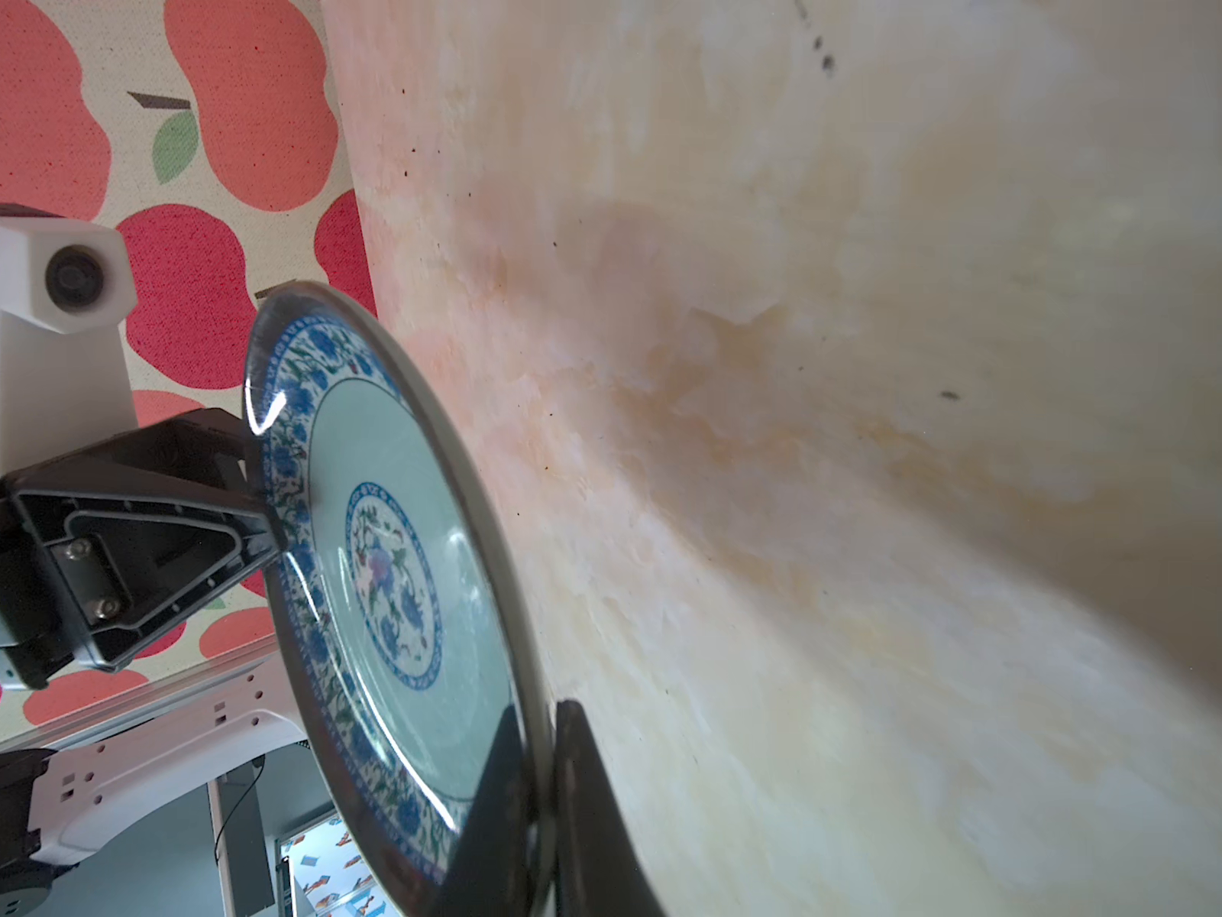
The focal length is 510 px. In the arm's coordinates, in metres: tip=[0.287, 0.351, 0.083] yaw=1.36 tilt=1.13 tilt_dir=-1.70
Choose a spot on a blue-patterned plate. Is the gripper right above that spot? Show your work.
Blue-patterned plate: pixel (392, 584)
Where the gripper would land: (795, 598)
Offset right in the picture ≈ -0.059 m
Offset up in the picture ≈ -0.013 m (as if seen from straight overhead; perspective puts the point's pixel above the landing spot)
Picture right, in the arm's axes = (cos(yaw), sin(yaw)) = (cos(1.36), sin(1.36)) = (0.209, 0.978)
Picture up, in the arm's axes = (-sin(yaw), cos(yaw)) = (-0.978, 0.209)
Move = offset right · picture right + offset up · picture up = -0.059 · (0.209, 0.978) + (-0.013) · (-0.978, 0.209) = (0.000, -0.060) m
Goal = tip + move = (0.287, 0.351) + (0.000, -0.060) = (0.287, 0.291) m
Distance to move = √(0.000² + (-0.060)²) = 0.060 m
Lined up (within 0.02 m)? 0.060 ≥ 0.02, so no
